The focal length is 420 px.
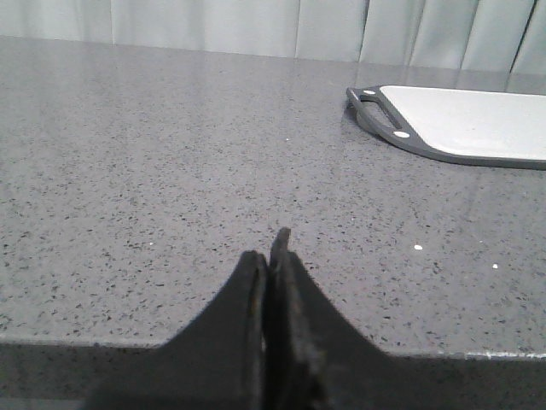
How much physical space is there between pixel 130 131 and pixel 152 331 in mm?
242

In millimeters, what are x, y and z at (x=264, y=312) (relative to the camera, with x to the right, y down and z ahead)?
(-2, 31, 105)

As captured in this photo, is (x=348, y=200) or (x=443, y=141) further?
(x=443, y=141)

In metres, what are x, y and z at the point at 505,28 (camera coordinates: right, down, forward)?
(0.402, -0.273, 0.732)

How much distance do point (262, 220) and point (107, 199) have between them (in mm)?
105

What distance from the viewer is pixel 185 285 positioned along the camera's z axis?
0.212 metres

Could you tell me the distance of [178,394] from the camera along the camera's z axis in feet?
0.180

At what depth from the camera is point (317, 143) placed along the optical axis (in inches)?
15.50

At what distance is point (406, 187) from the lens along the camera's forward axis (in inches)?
12.89

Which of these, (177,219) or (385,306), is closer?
(385,306)

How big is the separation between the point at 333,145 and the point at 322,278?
191 mm

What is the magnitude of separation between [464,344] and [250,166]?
0.201 meters

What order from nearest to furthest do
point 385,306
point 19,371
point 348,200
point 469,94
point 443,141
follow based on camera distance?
point 19,371, point 385,306, point 348,200, point 443,141, point 469,94

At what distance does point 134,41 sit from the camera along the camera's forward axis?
2.396ft

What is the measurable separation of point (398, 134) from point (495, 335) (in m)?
0.246

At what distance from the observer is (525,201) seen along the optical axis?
322 millimetres

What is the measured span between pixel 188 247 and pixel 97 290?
5.3cm

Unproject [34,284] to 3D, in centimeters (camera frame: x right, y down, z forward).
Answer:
(-11.6, 4.8, 20.5)

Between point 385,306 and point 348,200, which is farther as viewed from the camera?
point 348,200

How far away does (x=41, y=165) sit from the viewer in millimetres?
315

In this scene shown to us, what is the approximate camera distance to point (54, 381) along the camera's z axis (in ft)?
0.591

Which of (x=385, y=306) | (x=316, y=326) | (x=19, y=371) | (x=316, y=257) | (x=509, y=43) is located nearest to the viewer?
(x=316, y=326)

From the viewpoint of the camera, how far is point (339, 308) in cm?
20.5
